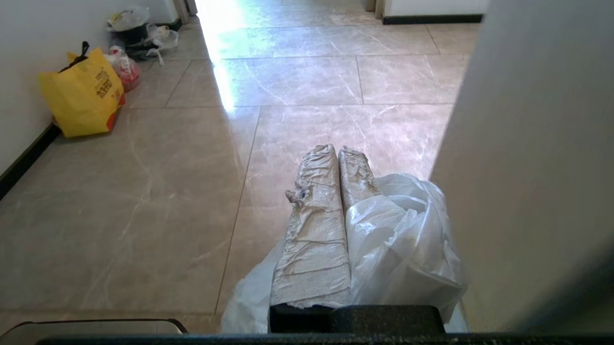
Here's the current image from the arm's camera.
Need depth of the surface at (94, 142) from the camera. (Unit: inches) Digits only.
46.7
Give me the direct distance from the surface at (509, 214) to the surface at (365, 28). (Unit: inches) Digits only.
71.6
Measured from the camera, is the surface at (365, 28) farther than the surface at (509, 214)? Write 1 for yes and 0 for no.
1
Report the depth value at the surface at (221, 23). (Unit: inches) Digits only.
76.1
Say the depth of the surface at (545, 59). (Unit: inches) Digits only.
6.8
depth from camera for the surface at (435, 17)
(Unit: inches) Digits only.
70.9
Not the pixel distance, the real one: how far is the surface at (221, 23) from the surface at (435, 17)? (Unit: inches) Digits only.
49.8
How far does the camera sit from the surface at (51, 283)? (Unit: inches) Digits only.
31.5
